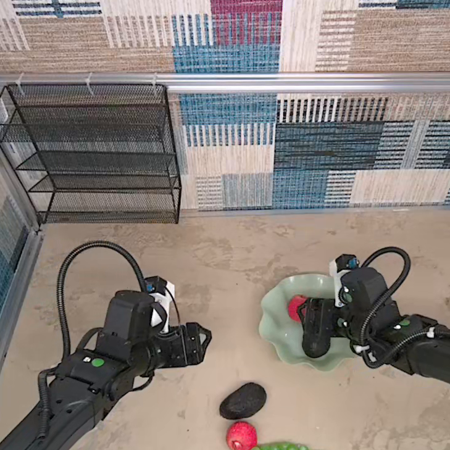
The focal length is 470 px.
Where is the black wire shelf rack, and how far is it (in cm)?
(81, 154), 112.2 cm
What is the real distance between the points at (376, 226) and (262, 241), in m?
0.299
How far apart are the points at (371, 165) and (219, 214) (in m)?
0.413
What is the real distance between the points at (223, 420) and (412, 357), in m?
0.390
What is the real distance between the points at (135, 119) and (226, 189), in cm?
29.1
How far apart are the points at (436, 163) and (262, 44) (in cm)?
54.3
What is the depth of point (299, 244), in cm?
116.6
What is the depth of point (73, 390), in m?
0.553
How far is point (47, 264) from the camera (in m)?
1.139
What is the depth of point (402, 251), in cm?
76.4
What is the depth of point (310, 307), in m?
0.828
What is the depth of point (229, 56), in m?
0.946
